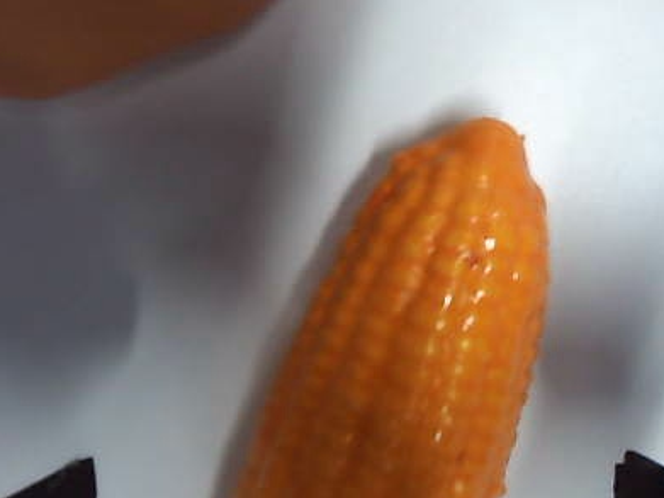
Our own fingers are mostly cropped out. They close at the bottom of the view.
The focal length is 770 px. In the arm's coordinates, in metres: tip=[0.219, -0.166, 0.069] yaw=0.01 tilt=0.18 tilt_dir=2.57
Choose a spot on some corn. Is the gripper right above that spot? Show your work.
Corn: pixel (382, 442)
Going straight down, the gripper lands at: (367, 455)
Offset right in the picture ≈ 0.003 m
Offset up in the picture ≈ 0.002 m
Picture right, in the arm's axes = (cos(yaw), sin(yaw)) = (cos(0.01), sin(0.01)) = (1.000, 0.010)
Picture up, in the arm's axes = (-sin(yaw), cos(yaw)) = (-0.010, 1.000)
Move = offset right × picture right + offset up × picture up = 0.003 × (1.000, 0.010) + 0.002 × (-0.010, 1.000) = (0.003, 0.002) m
Goal = tip + move = (0.219, -0.166) + (0.003, 0.002) = (0.222, -0.164) m
Length of the move = √(0.003² + 0.002²) = 0.004 m
Lined up (within 0.02 m)? 0.004 < 0.02, so yes
